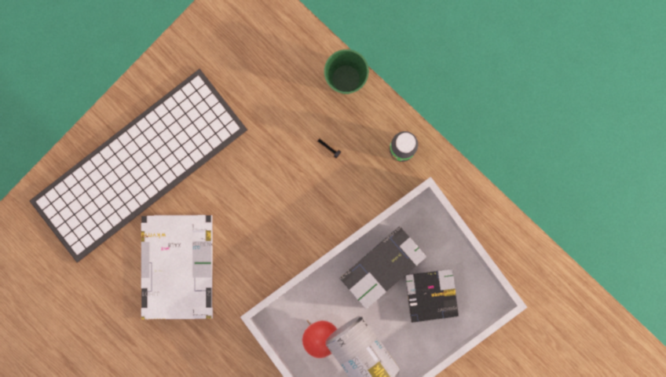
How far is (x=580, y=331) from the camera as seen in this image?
2.360 m

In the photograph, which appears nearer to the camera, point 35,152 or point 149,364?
point 149,364

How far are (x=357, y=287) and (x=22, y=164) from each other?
103.5 cm

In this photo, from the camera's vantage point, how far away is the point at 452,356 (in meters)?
2.283

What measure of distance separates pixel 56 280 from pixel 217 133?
1.193ft

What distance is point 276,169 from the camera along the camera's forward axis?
237.5 centimetres

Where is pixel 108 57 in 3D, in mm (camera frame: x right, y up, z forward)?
(-478, 279, 3039)

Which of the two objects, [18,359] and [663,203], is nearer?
[18,359]

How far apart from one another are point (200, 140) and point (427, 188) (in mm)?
383

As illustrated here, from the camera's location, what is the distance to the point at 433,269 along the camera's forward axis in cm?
236.3

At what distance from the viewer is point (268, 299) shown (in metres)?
2.289

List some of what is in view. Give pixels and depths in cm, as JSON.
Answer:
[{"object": "book", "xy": [177, 267], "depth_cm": 235.2}, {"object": "bottle", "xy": [404, 146], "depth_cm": 225.4}]

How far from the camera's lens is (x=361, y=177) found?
2.374m

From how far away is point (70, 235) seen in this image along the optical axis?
2.353 meters

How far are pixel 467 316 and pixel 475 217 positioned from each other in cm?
16.6

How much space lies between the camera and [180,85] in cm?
236.9

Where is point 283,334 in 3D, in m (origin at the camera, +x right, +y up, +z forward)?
(-0.082, -0.242, 2.357)
